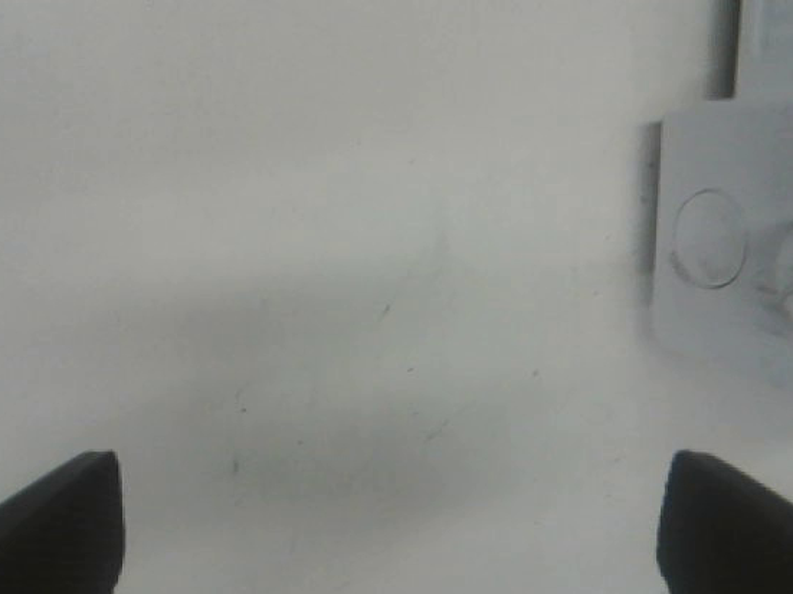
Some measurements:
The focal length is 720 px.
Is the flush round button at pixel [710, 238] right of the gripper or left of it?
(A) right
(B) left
(A) right
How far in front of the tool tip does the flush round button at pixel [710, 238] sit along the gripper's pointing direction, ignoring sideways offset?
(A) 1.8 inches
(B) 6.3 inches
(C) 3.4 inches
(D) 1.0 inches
(B) 6.3 inches
